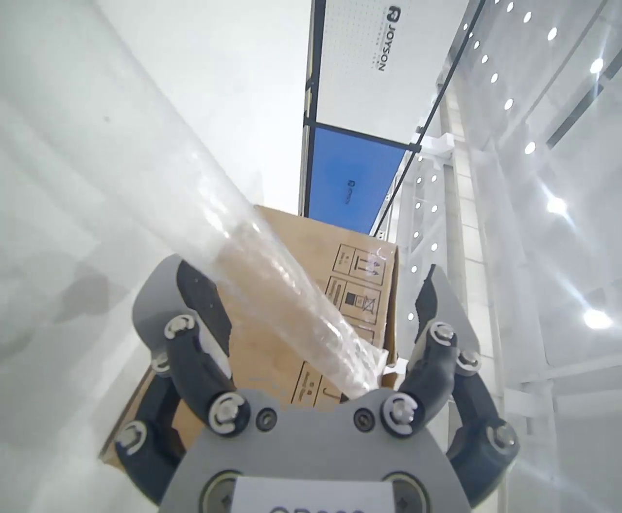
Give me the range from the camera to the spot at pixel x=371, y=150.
Estimated at 90 inches.
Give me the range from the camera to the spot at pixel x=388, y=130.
Estimated at 82 inches.
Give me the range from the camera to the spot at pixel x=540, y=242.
Estimated at 181 inches.
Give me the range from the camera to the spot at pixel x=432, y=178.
Estimated at 285 inches.
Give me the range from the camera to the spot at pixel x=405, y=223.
Estimated at 321 inches.
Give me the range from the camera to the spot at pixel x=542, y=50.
Estimated at 184 inches.
